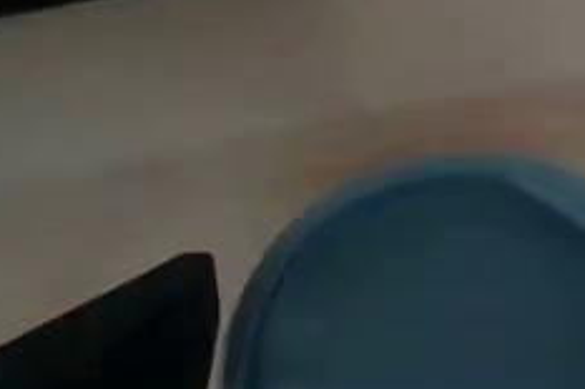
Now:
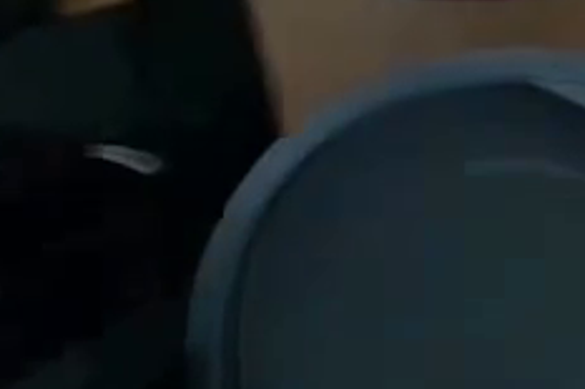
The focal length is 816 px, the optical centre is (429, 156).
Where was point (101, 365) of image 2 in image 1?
on the gripper
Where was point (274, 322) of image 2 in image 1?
moved
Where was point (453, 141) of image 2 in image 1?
moved
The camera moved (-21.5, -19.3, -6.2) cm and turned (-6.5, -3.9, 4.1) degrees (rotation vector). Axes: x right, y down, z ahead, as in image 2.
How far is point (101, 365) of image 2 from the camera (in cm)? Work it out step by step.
Same point in image 1: it moves with the camera, so can't triangulate
Estimated depth ≈ 7.1 cm
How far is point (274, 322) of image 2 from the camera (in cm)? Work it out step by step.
Same point in image 1: it moved, so can't triangulate
Estimated depth ≈ 8.8 cm
